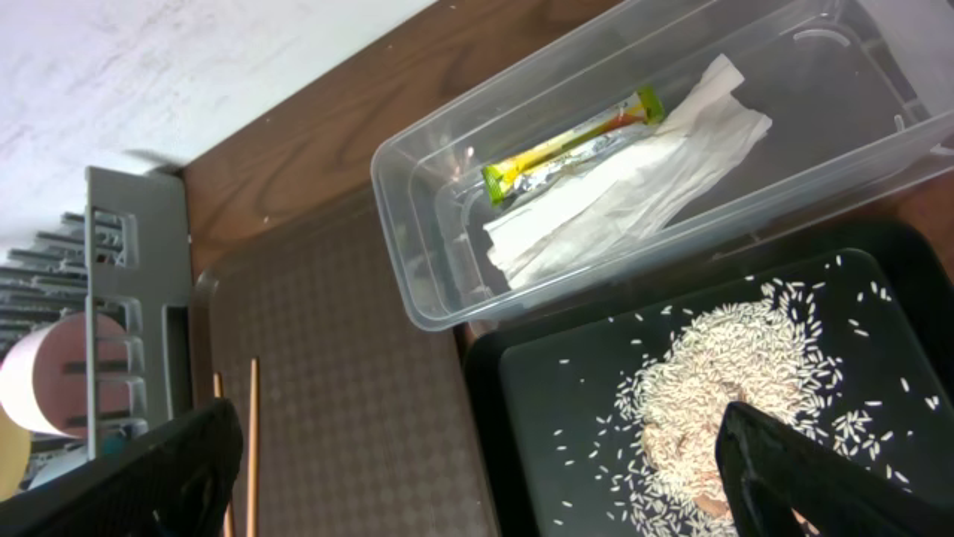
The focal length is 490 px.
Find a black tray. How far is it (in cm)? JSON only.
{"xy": [531, 400], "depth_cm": 35.5}
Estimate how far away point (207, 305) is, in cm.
51.6
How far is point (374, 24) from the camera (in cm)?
46.5
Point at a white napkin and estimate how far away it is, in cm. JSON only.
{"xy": [614, 203], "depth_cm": 34.0}
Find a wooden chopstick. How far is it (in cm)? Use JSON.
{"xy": [216, 375], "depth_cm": 48.9}
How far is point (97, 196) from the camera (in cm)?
48.0
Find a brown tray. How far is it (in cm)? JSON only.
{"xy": [368, 464], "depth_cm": 39.8}
